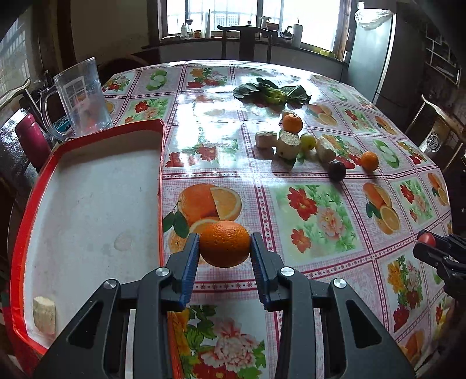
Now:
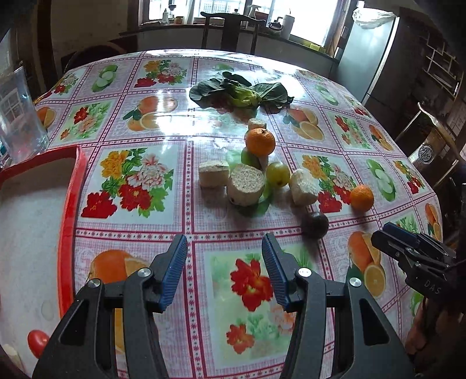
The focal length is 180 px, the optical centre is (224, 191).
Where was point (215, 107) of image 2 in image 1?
[255, 103]
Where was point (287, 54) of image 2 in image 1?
[301, 62]
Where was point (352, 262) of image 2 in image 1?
[368, 200]
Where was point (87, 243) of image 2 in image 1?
[174, 182]
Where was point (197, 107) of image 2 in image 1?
[241, 103]
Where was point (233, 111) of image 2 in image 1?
[269, 106]
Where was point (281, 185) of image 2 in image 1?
[311, 148]
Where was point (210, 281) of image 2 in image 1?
[274, 199]
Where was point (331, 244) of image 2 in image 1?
[350, 186]
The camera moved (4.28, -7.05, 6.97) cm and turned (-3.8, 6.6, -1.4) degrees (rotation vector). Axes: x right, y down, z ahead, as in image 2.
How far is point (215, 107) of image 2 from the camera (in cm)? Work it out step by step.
In image 1: (255, 103)
Lens distortion: too large to triangulate
Estimated depth ≈ 25.5 cm
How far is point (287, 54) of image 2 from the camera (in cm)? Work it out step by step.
In image 1: (301, 62)
Lens distortion: too large to triangulate
Estimated depth ≈ 111.8 cm
